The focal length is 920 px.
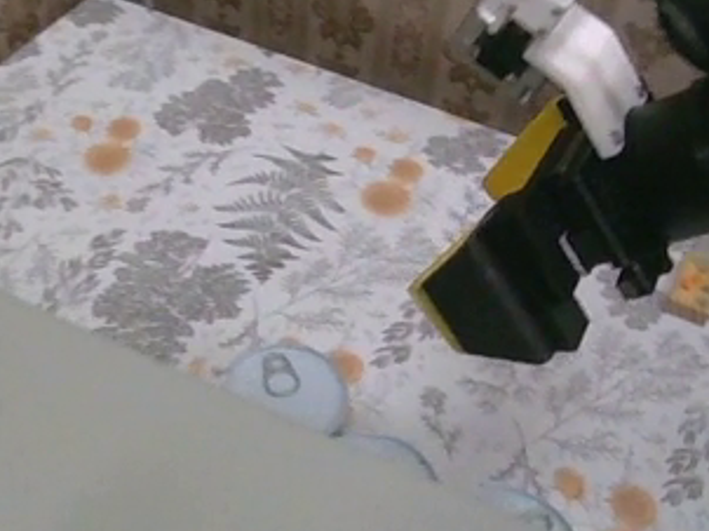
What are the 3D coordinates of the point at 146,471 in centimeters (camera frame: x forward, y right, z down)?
(18.8, -4.3, 4.3)

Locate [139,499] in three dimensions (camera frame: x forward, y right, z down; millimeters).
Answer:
(184, -44, 48)

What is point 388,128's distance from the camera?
0.826m

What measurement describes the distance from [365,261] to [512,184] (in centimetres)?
26.3

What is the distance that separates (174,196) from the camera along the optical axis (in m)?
0.742

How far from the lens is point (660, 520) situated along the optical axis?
59.1 cm

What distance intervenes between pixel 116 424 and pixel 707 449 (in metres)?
0.524

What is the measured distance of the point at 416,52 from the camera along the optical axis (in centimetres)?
89.1

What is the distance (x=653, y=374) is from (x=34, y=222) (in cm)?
47.8

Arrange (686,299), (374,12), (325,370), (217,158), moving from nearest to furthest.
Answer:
(325,370), (686,299), (217,158), (374,12)

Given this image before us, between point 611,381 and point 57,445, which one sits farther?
point 611,381

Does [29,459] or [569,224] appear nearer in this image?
[29,459]

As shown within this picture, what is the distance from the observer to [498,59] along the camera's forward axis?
35.6 cm

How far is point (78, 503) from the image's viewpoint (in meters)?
0.182

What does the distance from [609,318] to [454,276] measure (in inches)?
14.38

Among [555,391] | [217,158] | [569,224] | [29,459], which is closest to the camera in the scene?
[29,459]

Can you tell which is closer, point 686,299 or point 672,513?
point 672,513

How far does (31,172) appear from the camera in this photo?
2.447ft

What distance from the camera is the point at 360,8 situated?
2.909 feet

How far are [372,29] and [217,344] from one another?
39.9 cm

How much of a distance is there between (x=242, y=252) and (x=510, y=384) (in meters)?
0.222

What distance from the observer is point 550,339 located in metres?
0.367

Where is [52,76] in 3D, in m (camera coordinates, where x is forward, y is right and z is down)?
(0.836, -0.286, -0.179)
